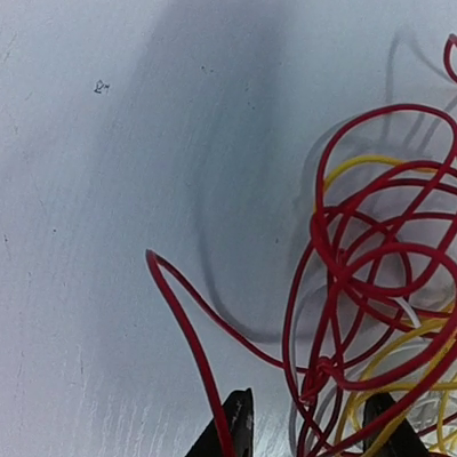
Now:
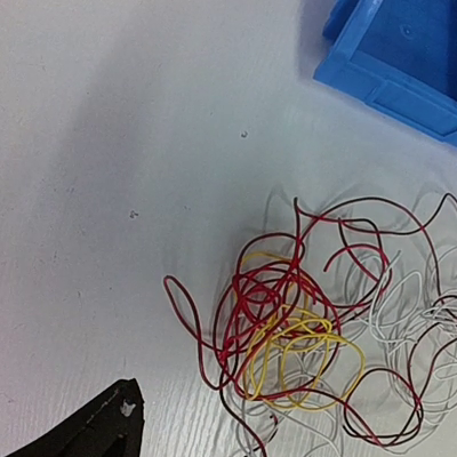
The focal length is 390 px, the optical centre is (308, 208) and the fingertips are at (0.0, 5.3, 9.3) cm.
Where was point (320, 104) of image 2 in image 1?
out of view
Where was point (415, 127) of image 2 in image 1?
out of view
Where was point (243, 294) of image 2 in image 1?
[340, 253]
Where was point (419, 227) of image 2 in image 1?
out of view
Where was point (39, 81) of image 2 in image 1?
out of view
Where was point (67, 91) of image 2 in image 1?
out of view
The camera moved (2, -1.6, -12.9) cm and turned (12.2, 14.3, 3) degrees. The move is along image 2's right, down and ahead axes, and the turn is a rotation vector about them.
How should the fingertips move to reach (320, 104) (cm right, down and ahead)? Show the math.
In image 1: out of view, so can't triangulate
Depth by eye ≈ 27.9 cm
Right of the camera ≈ 0.8 cm
Down from the camera ≈ -7.6 cm
Offset = (right, down, depth) - fingertips = (0.8, -7.6, 27.9) - (0.0, 5.3, 9.3) = (0.8, -12.9, 18.6) cm
Is that point where the fingertips would close? no
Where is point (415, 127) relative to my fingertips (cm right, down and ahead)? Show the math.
In image 1: out of view, so can't triangulate
Depth by eye ≈ 27.9 cm
Right of the camera ≈ 7.9 cm
Down from the camera ≈ -6.0 cm
Offset = (right, down, depth) - fingertips = (7.9, -6.0, 27.9) - (0.0, 5.3, 9.3) = (7.9, -11.3, 18.6) cm
Is that point where the fingertips would close? no
